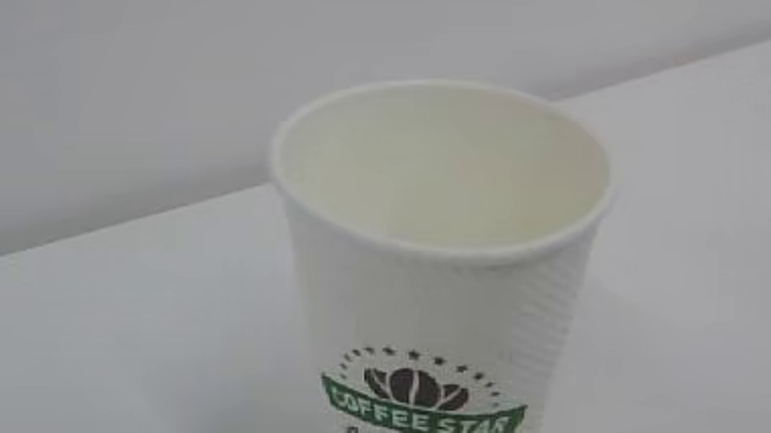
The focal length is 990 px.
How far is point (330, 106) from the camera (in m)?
0.262
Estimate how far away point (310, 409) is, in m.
0.343
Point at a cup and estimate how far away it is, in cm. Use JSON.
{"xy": [442, 310], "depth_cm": 22.0}
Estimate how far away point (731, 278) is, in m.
0.421
